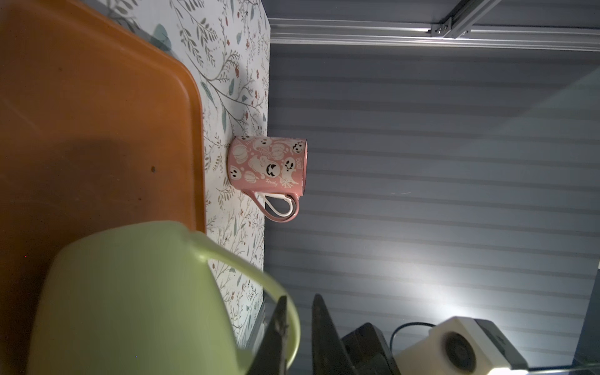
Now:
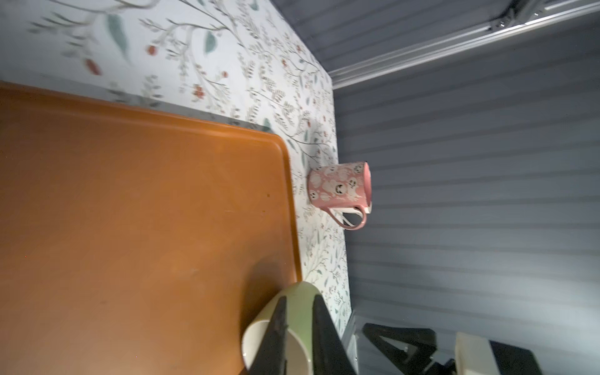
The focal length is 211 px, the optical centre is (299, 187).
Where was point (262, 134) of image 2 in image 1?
[150, 50]
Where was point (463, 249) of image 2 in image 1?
[372, 237]
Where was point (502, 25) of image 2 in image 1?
[439, 32]
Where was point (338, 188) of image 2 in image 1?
[270, 169]
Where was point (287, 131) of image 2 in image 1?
[203, 69]
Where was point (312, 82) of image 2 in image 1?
[247, 13]
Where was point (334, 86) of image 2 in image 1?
[272, 39]
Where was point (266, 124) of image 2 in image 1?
[160, 36]
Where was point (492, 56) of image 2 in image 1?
[423, 60]
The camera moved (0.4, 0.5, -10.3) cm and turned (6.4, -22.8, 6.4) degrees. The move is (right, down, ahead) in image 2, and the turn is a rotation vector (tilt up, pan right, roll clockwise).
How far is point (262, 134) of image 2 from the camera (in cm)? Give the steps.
Match in image 1: (150, 50)
Lens distortion: small, but non-square pixels can throw off triangulation
Depth ≈ 28.9 cm
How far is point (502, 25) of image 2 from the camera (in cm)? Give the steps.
Match in image 1: (439, 32)
Lens distortion: small, but non-square pixels can throw off triangulation
Depth ≈ 49.3 cm
